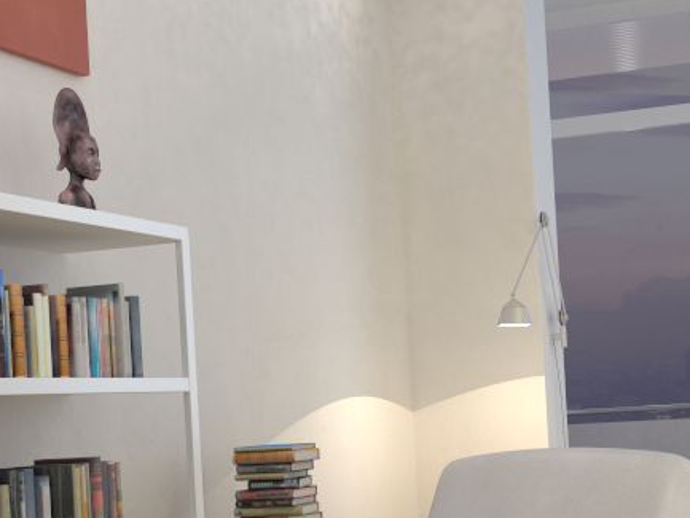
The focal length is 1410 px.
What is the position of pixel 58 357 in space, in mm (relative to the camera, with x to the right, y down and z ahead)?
(-773, 272, 3939)

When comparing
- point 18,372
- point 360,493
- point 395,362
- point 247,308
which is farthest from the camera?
point 395,362

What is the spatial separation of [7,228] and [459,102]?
353 cm

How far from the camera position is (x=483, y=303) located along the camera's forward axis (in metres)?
7.01

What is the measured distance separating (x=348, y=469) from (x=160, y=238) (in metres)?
2.33

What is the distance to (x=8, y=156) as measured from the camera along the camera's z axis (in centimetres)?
447

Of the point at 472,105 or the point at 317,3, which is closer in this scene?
the point at 317,3

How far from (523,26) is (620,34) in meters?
3.11

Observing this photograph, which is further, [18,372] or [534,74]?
[534,74]

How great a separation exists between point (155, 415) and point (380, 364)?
1974mm

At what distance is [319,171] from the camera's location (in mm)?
6422

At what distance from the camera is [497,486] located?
118 inches

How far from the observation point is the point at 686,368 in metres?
14.1

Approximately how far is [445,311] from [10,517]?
12.2 feet

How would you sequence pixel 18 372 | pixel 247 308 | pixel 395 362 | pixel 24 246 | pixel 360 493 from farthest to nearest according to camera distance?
pixel 395 362 > pixel 360 493 > pixel 247 308 > pixel 24 246 > pixel 18 372

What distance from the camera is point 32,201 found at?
3.80 metres

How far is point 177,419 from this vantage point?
516cm

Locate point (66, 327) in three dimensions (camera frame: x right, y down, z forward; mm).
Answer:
(-755, 192, 3967)

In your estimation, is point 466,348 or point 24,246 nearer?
point 24,246

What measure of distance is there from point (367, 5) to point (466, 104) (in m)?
0.67

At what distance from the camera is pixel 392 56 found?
24.0ft

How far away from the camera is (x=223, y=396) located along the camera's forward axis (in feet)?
17.9

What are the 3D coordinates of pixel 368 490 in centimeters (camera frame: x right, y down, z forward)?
(11, 108, 657)
